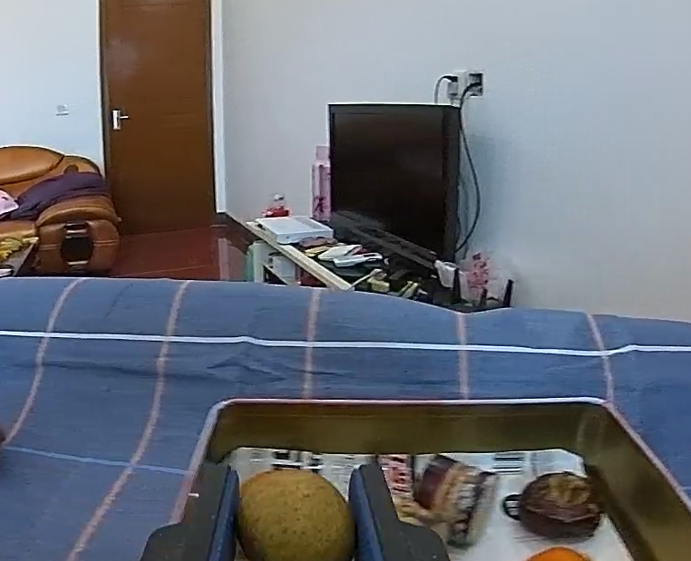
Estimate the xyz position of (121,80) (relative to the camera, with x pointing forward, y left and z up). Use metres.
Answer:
(3.907, 1.693, 1.605)

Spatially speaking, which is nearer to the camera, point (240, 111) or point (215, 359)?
point (215, 359)

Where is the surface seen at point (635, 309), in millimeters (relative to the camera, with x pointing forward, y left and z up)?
(1169, -674, -52)

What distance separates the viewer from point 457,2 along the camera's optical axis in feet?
5.303

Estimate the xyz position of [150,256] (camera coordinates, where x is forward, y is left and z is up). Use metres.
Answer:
(3.588, 1.299, 0.173)

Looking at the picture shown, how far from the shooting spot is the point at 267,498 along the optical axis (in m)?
0.102

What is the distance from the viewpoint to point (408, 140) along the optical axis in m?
1.700

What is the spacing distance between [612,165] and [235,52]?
3319 mm

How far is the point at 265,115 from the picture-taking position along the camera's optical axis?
3381 mm

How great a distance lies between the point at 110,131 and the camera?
3959mm

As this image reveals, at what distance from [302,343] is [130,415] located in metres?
0.112

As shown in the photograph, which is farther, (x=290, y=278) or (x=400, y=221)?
(x=290, y=278)

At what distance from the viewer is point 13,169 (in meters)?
3.336

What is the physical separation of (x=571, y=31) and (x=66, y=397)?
1385mm

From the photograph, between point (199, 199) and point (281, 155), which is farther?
point (199, 199)

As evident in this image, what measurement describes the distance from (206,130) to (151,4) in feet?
3.815

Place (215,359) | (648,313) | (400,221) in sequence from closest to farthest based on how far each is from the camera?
1. (215,359)
2. (648,313)
3. (400,221)

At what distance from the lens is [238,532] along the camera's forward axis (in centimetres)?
10.1

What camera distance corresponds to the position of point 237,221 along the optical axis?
13.891ft

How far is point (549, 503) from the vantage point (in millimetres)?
228

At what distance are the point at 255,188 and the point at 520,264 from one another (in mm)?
2502

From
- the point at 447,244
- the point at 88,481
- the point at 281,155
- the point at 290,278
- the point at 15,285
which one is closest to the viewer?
the point at 88,481

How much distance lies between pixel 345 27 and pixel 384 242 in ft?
3.644
